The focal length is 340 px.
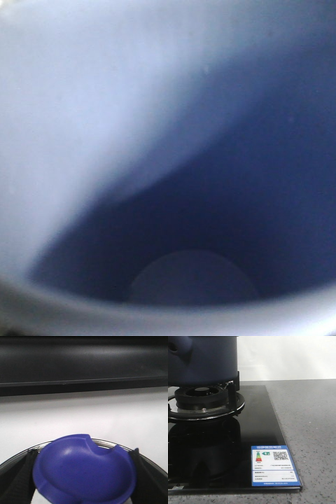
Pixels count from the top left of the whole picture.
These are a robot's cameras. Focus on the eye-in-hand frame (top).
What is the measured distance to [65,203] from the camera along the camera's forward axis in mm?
107

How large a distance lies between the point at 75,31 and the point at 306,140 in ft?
0.24

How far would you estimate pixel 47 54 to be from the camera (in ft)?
0.31

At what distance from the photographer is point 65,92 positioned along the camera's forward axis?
0.330 ft

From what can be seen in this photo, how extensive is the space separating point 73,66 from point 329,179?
0.08m

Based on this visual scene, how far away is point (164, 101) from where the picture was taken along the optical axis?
0.359ft

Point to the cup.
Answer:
(189, 168)

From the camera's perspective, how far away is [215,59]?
0.10m

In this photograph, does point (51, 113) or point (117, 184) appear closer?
point (51, 113)

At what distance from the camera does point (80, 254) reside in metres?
0.12

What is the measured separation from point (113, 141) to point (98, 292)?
0.06m

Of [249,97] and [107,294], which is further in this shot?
[107,294]

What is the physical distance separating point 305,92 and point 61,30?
7.0 cm

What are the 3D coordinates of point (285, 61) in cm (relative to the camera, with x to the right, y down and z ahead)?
(3.4, -3.0, 9.6)

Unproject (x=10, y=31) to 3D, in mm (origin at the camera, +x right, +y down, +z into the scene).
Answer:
(-39, -34, 89)

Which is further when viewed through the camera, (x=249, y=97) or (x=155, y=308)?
(x=155, y=308)

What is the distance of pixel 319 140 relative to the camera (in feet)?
0.32

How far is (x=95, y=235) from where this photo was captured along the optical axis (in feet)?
0.40
